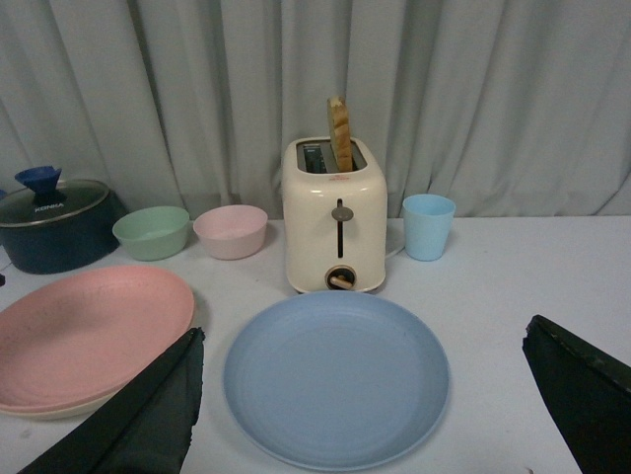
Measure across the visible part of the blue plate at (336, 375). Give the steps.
Actual span ≈ 21.9 cm
Opposite edges: (224, 381), (449, 381)
Span in the image = 449 - 224 = 225 px
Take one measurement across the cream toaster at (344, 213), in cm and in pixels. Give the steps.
Actual span ≈ 12.5 cm
Opposite edges: (283, 215), (385, 213)
Span in the image = sqrt((385 - 283)^2 + (215 - 213)^2) = 102 px
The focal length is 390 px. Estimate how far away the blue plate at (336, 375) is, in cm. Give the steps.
Distance = focal length * actual span / span in the image = 390 * 21.9 / 225 = 38.0 cm
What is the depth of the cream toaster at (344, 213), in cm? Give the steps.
Distance = focal length * actual span / span in the image = 390 * 12.5 / 102 = 47.8 cm
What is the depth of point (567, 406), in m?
0.083
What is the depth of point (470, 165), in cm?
65.1
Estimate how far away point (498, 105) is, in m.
0.594
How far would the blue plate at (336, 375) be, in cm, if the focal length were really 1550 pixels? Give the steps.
Distance = focal length * actual span / span in the image = 1550 * 21.9 / 225 = 150.9 cm
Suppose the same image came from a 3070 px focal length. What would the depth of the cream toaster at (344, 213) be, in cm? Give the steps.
Distance = focal length * actual span / span in the image = 3070 * 12.5 / 102 = 376.2 cm
